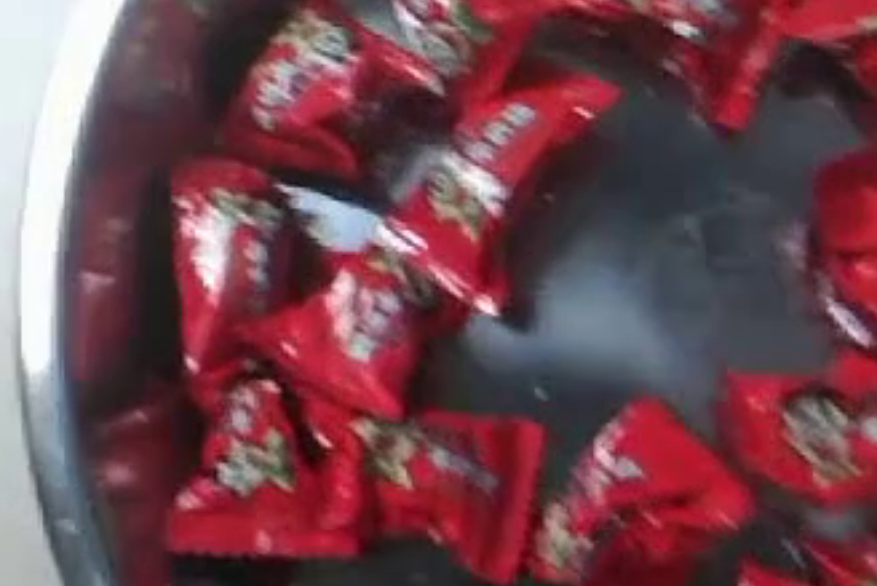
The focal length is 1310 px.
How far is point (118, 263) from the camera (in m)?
0.230
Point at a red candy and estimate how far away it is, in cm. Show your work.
Location: (447, 226)
Edge pixels: (434, 283), (543, 83)
Apparent size = sqrt((543 - 434)^2 + (283 - 83)^2) = 228 px
Real size ≈ 4.1 cm
Distance from the camera = focal length * real size / apparent size = 1310 * 4.1 / 228 = 23.6 cm
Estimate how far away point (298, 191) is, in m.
0.247
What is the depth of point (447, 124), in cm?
24.5
